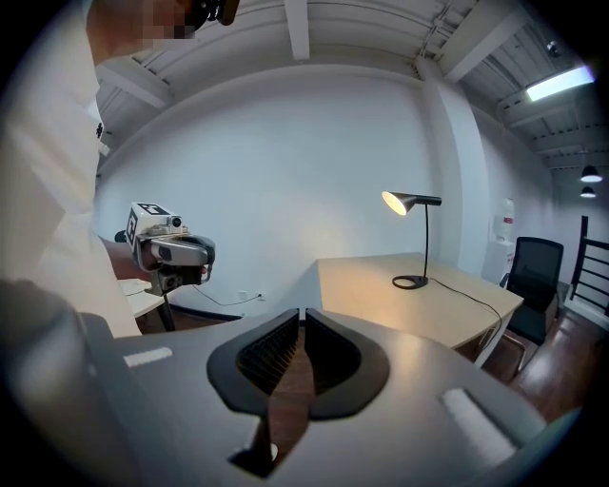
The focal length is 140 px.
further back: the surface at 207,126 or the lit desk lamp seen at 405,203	the surface at 207,126
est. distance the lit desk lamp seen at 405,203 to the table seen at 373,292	43cm
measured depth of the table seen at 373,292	60cm
